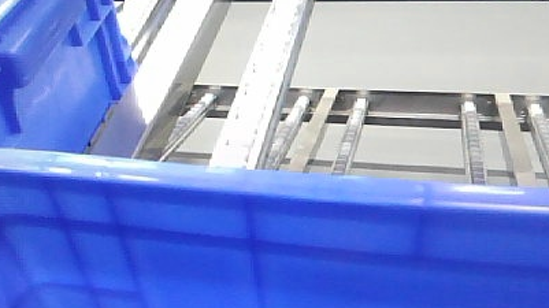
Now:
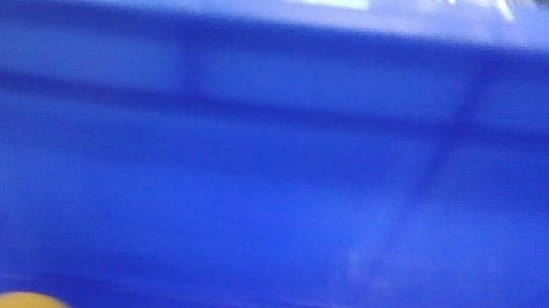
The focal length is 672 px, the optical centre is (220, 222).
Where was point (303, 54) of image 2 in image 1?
[493, 228]
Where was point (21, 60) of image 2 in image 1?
[310, 238]
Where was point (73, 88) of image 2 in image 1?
[339, 253]
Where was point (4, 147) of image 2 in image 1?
[286, 292]
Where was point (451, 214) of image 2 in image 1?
out of view
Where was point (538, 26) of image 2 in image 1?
out of view
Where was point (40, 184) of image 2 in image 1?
out of view
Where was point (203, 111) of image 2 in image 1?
[424, 266]
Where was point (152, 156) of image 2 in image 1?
[386, 297]
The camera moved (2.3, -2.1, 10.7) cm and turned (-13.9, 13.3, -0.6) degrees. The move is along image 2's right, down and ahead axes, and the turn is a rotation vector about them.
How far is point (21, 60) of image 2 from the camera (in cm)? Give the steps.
Match in image 1: (310, 238)
Lens distortion: small
Corrected for the turn = (310, 238) rotated by (13.9, -13.3, 0.6) degrees = (153, 72)
Shift in x = 153 - 21 = 132 px
Pixels from centre = 153 - 220 = -67 px
Depth = (focal length * move right - pixels from centre * move ahead) / shift = (672 * 2.3 - (-67) * 10.7) / 132 = (1545.6 - (-716.9)) / 132 = 2262.5 / 132 = 17.1 cm
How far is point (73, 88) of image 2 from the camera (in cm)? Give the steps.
Match in image 1: (339, 253)
Lens distortion: small
Corrected for the turn = (339, 253) rotated by (13.9, -13.3, 0.6) degrees = (182, 89)
Shift in x = 182 - 73 = 109 px
Pixels from centre = 182 - 220 = -38 px
Depth = (focal length * move right - pixels from centre * move ahead) / shift = (672 * 2.3 - (-38) * 10.7) / 109 = (1545.6 - (-406.6)) / 109 = 1952.2 / 109 = 17.9 cm
